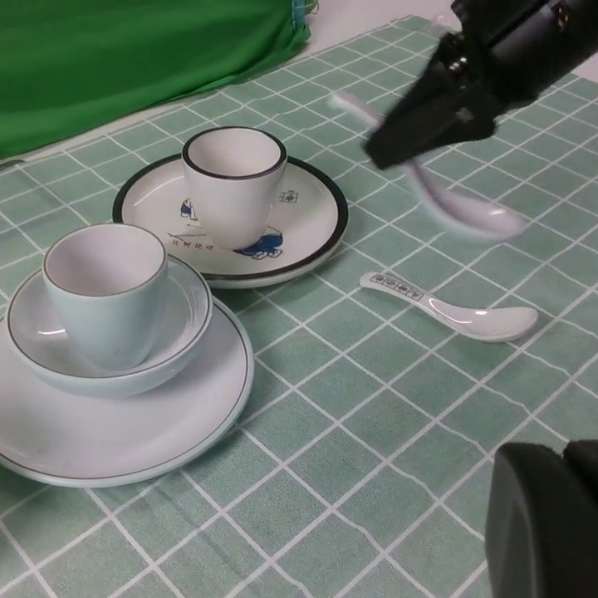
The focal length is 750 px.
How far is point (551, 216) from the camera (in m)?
0.645
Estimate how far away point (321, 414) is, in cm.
47.4
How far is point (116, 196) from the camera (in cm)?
61.6
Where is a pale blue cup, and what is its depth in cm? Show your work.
Location: (106, 260)
Edges: (50, 297), (165, 297)
Span in the image = 165 - 50 = 115 px
Real span: about 6.6 cm
Depth = focal length * real span / span in the image = 750 * 6.6 / 115 = 43.0 cm
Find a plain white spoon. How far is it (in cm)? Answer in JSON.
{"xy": [497, 325], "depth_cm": 51.7}
